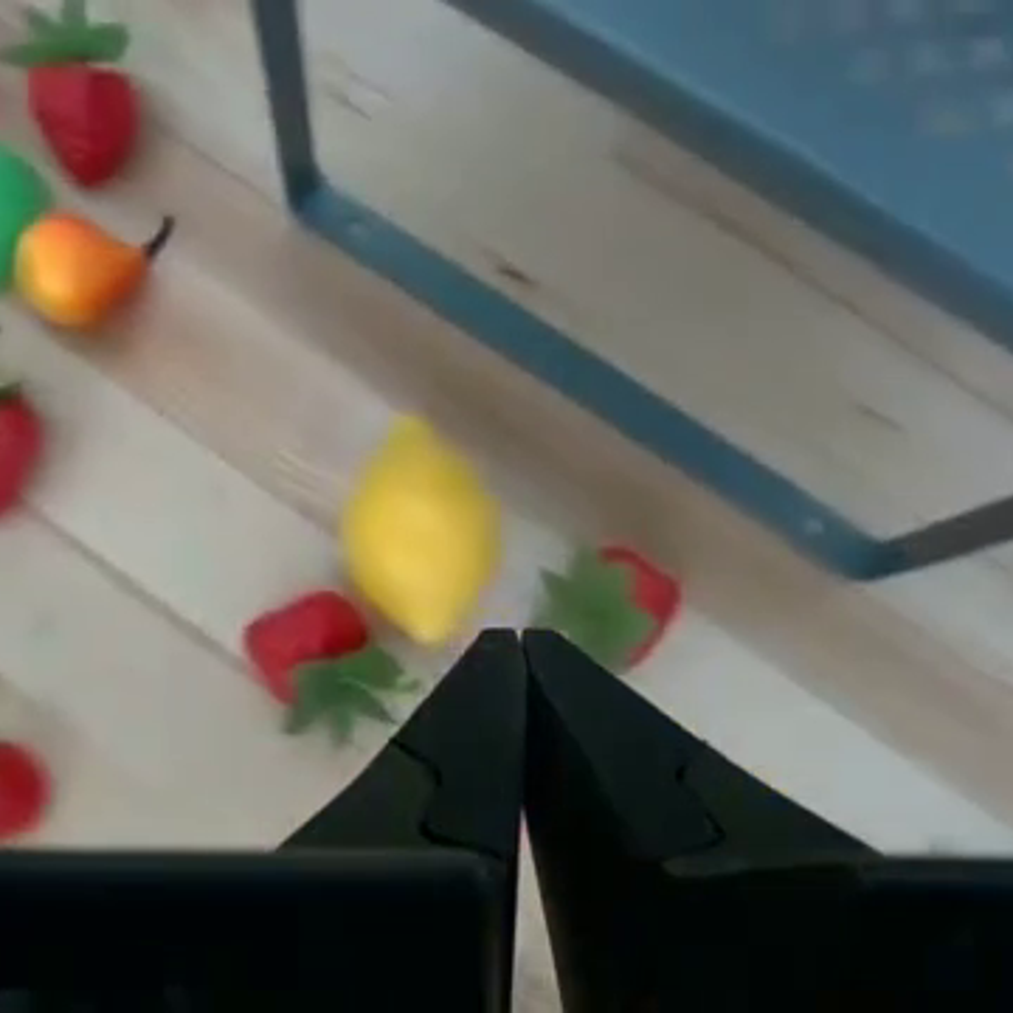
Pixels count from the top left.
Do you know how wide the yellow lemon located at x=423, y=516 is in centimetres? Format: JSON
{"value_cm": 4.3}

